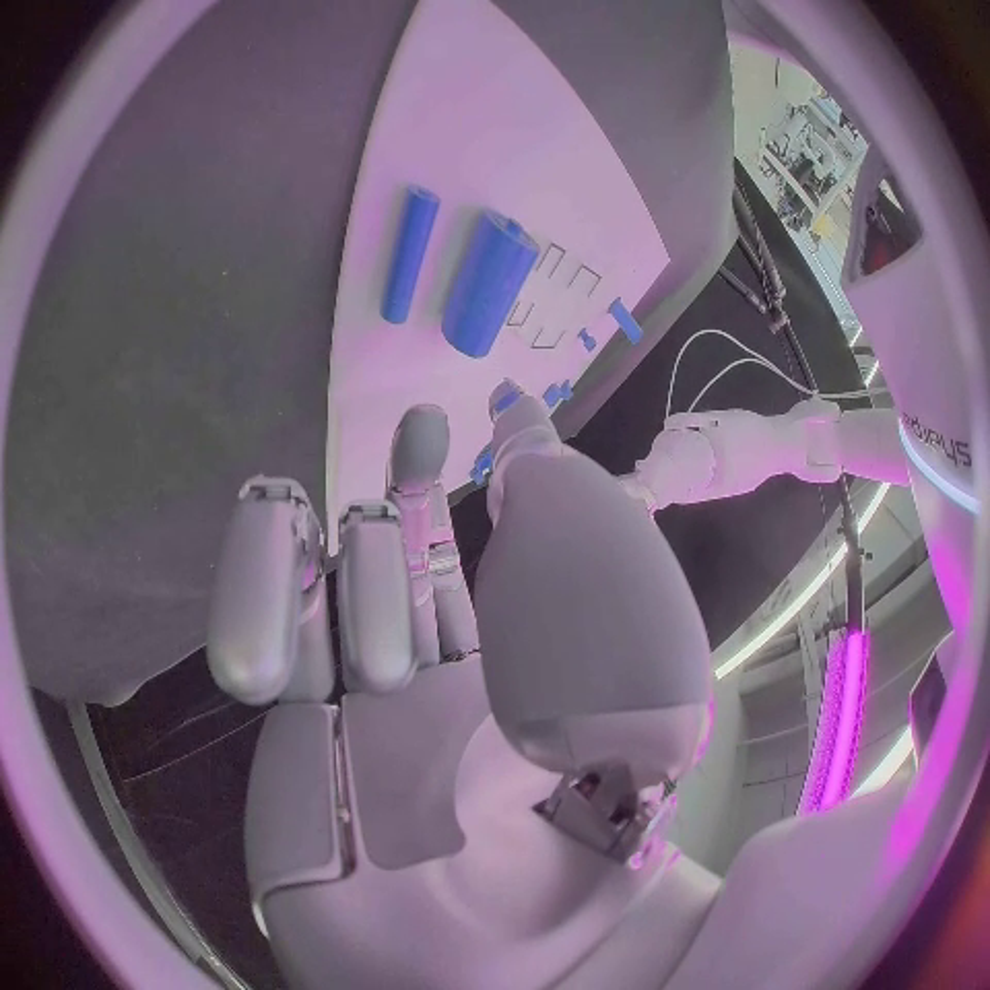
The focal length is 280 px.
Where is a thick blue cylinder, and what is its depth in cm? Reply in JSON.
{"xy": [500, 256], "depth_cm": 11.0}
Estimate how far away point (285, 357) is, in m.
0.107
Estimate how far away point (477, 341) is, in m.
0.141
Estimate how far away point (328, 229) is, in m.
0.080
